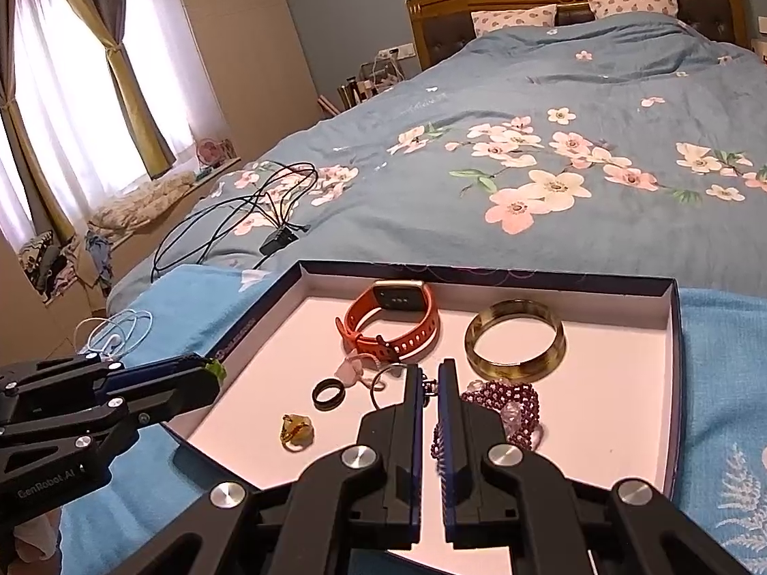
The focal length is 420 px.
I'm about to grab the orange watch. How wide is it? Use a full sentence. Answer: A grasp on the orange watch requires a jaw opening of about 0.066 metres.
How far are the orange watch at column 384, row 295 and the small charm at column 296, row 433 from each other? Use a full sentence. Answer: The small charm at column 296, row 433 lies at a distance from the orange watch at column 384, row 295 of about 0.121 metres.
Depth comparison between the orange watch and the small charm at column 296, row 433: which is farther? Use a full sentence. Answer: Of the orange watch and the small charm at column 296, row 433, the one with the larger depth is the orange watch.
